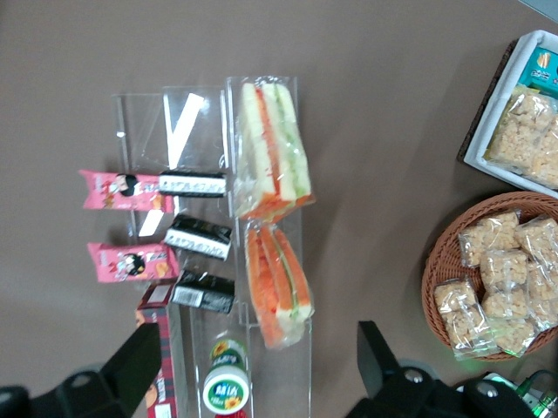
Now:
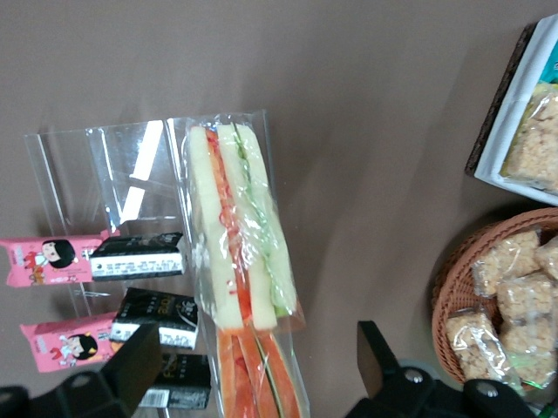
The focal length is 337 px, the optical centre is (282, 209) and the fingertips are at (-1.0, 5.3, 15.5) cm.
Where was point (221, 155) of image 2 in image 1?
[265, 100]
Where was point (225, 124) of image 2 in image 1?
[268, 83]
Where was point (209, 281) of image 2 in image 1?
[254, 166]
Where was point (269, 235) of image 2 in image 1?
[295, 150]
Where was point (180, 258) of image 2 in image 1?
[223, 183]
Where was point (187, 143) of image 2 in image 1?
[240, 93]
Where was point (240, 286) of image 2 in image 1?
[274, 172]
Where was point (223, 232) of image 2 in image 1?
[264, 143]
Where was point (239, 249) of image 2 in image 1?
[274, 153]
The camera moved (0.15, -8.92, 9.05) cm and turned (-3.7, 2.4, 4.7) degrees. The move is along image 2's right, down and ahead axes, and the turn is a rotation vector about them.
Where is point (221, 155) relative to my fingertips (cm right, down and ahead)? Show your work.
In image 1: (265, 100)
Lens distortion: small
Corrected for the turn = (265, 100) rotated by (3.7, -2.4, -4.7) degrees = (240, 77)
Parallax in y = 77 − 155 = -78 px
Pixels from centre = 77 − 209 = -132 px
Depth = (focal length × move down − pixels from centre × move ahead) ÷ parallax = (337 × (-8.92) − (-132) × 9.05) ÷ (-78) = (-3006.04 − (-1194.6)) ÷ (-78) = -1811.44 ÷ (-78) = 23.2 cm
Right of the camera = (x − centre x) × depth ÷ focal length = (221 − 282) × 23.2 ÷ 337 = -4.2 cm
Down from the camera = (y − centre y) × depth ÷ focal length = (155 − 209) × 23.2 ÷ 337 = -3.7 cm
From the fingertips = (right, down, depth) − fingertips = (-4.2, -3.7, 23.2) − (-1.0, 5.3, 15.5) = (-3.2, -9.0, 7.7) cm
Between the fingers? no
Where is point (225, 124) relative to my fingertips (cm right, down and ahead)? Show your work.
In image 1: (268, 83)
Lens distortion: small
Corrected for the turn = (268, 83) rotated by (3.7, -2.4, -4.7) degrees = (242, 59)
Parallax in y = 59 − 124 = -65 px
Pixels from centre = 59 − 209 = -150 px
Depth = (focal length × move down − pixels from centre × move ahead) ÷ parallax = (337 × (-8.92) − (-150) × 9.05) ÷ (-65) = (-3006.04 − (-1357.5)) ÷ (-65) = -1648.54 ÷ (-65) = 25.4 cm
Right of the camera = (x − centre x) × depth ÷ focal length = (225 − 282) × 25.4 ÷ 337 = -4.3 cm
Down from the camera = (y − centre y) × depth ÷ focal length = (124 − 209) × 25.4 ÷ 337 = -6.4 cm
From the fingertips = (right, down, depth) − fingertips = (-4.3, -6.4, 25.4) − (-1.0, 5.3, 15.5) = (-3.3, -11.7, 9.9) cm
Between the fingers? no
